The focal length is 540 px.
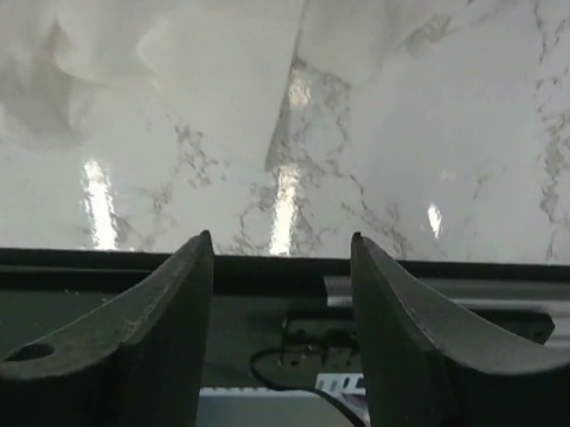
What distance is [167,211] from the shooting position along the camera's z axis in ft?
1.039

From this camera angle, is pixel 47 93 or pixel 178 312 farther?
pixel 47 93

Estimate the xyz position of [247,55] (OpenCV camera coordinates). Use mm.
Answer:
(-18, -75, 250)

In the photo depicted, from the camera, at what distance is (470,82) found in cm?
26.7

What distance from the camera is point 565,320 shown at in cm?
41.4

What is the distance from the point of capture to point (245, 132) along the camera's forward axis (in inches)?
11.01

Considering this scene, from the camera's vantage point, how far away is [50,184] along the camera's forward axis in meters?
0.298

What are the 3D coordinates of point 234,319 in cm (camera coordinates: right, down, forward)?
(-3.6, 7.5, 38.8)

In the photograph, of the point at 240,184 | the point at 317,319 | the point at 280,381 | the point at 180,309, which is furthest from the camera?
the point at 280,381

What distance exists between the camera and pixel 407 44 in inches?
9.87

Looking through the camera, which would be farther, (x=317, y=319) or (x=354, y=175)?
(x=317, y=319)

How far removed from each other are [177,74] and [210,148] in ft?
0.156

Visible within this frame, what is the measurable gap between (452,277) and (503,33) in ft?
0.615

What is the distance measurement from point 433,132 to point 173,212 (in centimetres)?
15.6

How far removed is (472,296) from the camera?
1.280ft

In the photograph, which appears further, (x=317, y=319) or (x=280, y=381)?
(x=280, y=381)

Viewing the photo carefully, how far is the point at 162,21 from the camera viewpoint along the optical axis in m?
0.236

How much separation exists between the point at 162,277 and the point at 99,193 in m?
0.210

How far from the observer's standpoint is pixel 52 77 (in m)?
0.252

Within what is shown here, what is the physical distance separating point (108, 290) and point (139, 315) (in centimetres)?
28.9

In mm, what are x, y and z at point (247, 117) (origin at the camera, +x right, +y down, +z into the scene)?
(-19, -50, 274)

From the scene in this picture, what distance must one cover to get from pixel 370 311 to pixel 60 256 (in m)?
0.277

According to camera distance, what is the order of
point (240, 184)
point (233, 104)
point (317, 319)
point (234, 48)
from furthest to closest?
point (317, 319)
point (240, 184)
point (233, 104)
point (234, 48)
